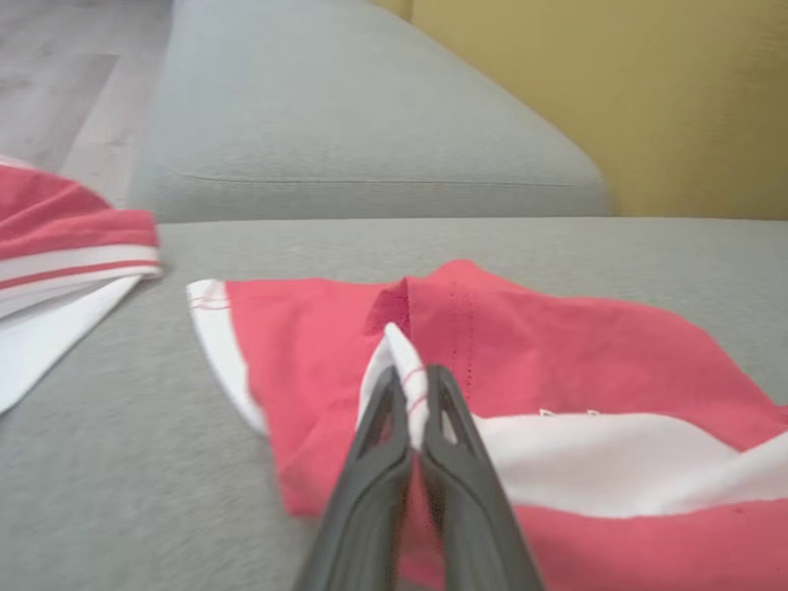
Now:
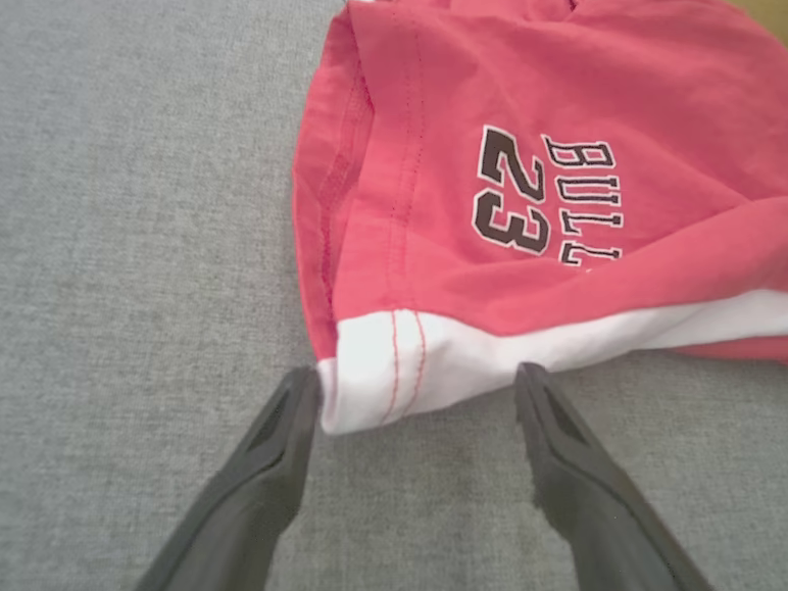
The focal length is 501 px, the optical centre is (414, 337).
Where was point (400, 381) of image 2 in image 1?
moved
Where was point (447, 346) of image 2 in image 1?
moved
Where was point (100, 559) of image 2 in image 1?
out of view
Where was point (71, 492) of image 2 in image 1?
out of view
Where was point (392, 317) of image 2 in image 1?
moved
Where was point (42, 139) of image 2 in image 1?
out of view
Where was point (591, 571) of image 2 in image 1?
on the gripper
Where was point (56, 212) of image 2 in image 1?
out of view
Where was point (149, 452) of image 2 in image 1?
out of view
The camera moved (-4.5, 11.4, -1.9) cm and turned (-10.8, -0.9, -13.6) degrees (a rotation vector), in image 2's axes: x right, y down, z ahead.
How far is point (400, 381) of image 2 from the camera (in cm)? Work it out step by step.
Match in image 1: it moved, so can't triangulate
Depth by eye ≈ 10.5 cm
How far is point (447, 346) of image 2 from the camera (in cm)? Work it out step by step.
Match in image 1: it moved, so can't triangulate
Depth by eye ≈ 11.0 cm
